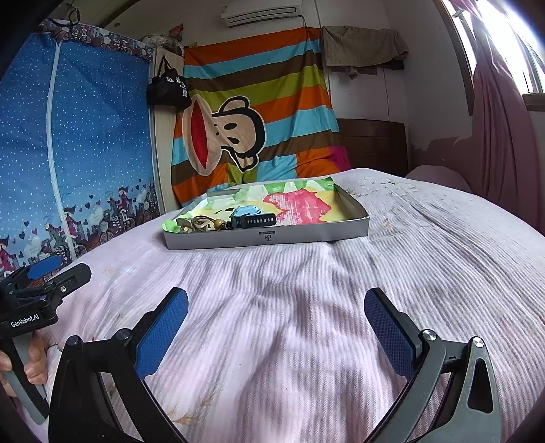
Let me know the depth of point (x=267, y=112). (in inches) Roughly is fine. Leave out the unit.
60
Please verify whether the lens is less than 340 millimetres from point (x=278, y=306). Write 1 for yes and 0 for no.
1
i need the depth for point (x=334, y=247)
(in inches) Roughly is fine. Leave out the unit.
11
